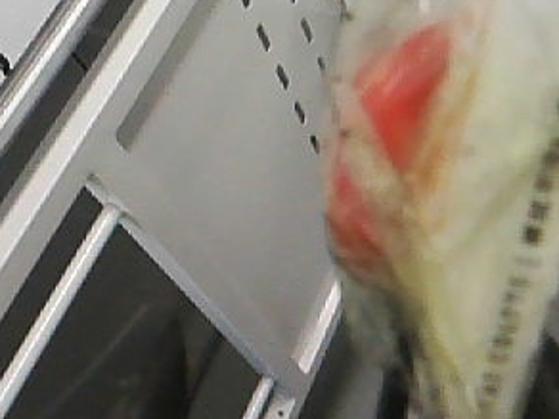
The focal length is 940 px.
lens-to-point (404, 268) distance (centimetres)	8.3
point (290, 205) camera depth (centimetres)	67.2
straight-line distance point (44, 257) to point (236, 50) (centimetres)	17.7
